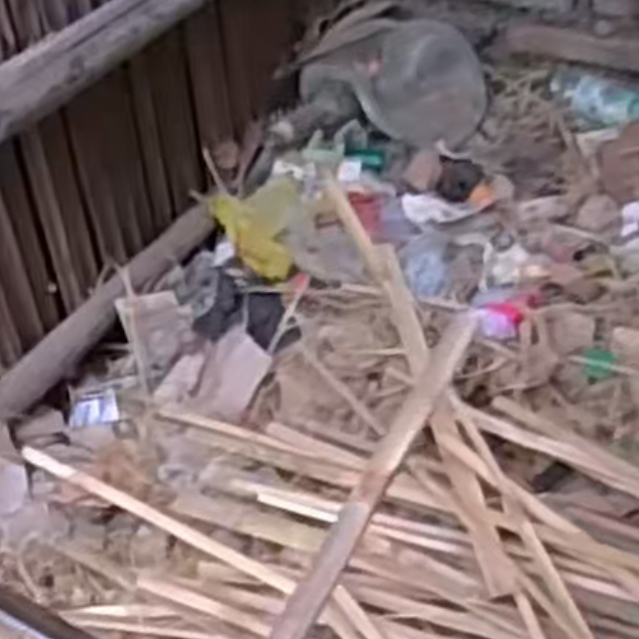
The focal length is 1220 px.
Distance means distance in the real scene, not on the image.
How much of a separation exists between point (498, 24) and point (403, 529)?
90.3cm

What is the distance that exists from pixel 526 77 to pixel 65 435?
0.83 metres

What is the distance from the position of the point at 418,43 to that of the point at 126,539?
854 millimetres

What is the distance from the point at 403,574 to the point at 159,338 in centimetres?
46.9

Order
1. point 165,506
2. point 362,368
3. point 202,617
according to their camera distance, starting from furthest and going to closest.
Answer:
point 362,368, point 165,506, point 202,617

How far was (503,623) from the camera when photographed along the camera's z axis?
1.01 m

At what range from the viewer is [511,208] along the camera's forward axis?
5.042 feet

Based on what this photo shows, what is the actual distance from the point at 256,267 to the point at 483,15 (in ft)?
1.82

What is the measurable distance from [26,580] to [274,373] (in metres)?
0.36

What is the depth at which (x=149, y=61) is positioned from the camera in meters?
1.46

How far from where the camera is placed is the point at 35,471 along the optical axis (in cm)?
120.5

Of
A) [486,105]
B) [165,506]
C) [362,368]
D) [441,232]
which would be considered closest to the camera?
[165,506]

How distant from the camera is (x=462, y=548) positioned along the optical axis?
1.06m

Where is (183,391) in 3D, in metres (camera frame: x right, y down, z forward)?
(-0.147, 0.078, 1.311)

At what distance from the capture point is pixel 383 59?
169.8cm

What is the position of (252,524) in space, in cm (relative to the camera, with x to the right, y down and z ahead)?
(-6.3, 19.3, 113.5)

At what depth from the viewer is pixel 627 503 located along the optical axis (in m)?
1.13

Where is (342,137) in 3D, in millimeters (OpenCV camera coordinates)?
(31, -244, 1655)

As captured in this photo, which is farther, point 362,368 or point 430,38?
point 430,38

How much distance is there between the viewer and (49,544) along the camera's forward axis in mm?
1144

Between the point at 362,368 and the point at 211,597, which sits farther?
the point at 362,368

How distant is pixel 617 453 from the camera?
1.17m
